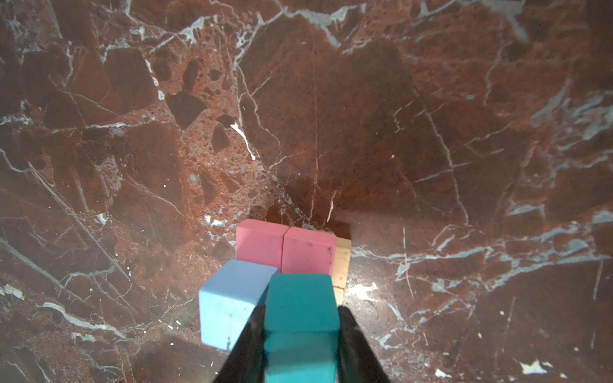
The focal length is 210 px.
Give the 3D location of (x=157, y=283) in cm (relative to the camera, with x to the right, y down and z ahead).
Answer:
(-12.4, 7.5, 19.0)

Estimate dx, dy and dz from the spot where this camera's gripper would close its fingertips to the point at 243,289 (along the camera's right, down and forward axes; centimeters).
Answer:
(-2.5, -0.8, 0.8)

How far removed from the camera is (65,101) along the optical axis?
6.98 inches

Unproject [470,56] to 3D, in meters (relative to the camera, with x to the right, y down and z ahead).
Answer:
(0.087, -0.065, 0.109)

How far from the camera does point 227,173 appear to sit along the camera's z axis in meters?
0.154

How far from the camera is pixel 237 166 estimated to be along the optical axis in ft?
0.496

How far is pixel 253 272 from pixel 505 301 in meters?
0.147

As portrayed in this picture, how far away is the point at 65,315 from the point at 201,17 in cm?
31.1

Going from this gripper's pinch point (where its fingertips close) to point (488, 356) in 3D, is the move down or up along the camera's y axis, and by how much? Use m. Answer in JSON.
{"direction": "down", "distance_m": 0.045}

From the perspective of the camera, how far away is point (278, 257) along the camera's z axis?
122 mm

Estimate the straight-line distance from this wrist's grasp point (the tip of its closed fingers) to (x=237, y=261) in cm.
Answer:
4.8

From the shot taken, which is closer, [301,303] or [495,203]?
[301,303]

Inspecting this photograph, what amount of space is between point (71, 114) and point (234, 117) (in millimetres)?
149

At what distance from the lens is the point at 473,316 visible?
132mm

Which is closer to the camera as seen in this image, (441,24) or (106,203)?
(441,24)

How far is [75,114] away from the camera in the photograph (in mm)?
177

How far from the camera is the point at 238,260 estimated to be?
0.127 meters

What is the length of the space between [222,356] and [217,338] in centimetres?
11.2

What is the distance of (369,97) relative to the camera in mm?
123

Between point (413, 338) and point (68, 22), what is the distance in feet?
1.072

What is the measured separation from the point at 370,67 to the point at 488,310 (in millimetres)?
151

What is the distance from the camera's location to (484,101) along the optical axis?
0.111m

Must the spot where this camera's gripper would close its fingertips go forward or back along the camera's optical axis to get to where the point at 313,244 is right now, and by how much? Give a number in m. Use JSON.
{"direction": "forward", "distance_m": 0.022}

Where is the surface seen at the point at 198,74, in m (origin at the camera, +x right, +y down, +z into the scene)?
(-0.067, -0.074, 0.145)

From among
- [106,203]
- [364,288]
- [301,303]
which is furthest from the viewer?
[106,203]

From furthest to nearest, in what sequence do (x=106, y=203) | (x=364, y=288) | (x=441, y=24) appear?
(x=106, y=203)
(x=364, y=288)
(x=441, y=24)
